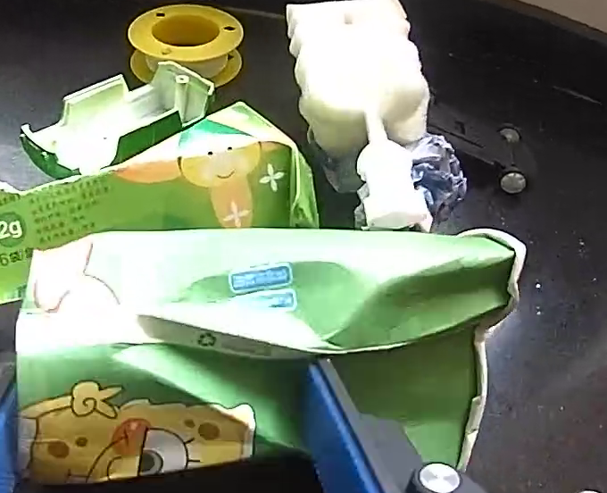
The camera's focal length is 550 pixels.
Let me know the depth of pixel (x=579, y=44). 28.8 centimetres.
Looking at this photo, what's the depth of pixel (x=507, y=85)? I'd say 29.8 centimetres.
How far does the camera sit from pixel (x=138, y=371)? I'd say 10.4 centimetres.
Checking: how far is pixel (x=579, y=44) from pixel (x=586, y=433)? roughly 22.7 centimetres
Compute the norm of the vector from pixel (x=113, y=171) to pixel (x=549, y=431). Straight line: 16.4 centimetres.
From pixel (x=138, y=371), how far is pixel (x=160, y=211)? Roughly 5.9 centimetres.
What's the z-distance of pixel (x=549, y=431) from the camera? I'd estimate 16.8 centimetres.
Camera-to-pixel (x=160, y=211) range? It's 15.1 centimetres away.
